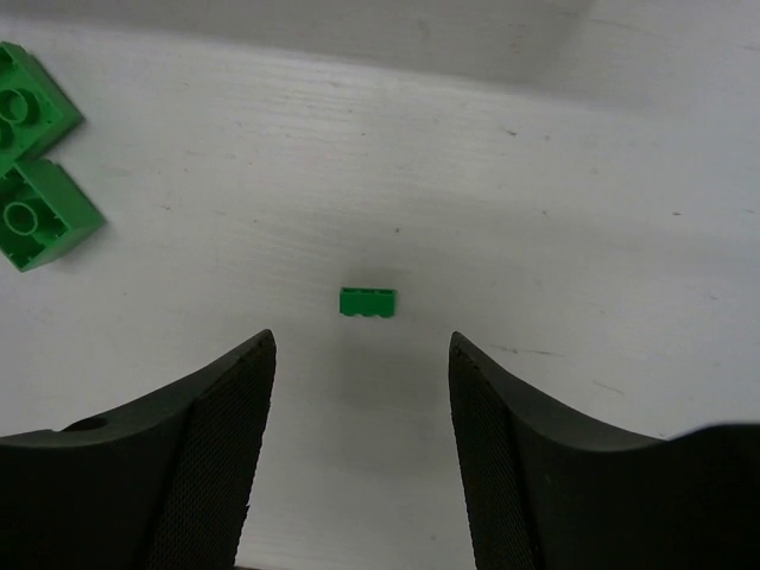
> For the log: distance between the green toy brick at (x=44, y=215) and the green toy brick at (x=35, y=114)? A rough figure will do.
39mm or so.
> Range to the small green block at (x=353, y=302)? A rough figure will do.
201mm or so.
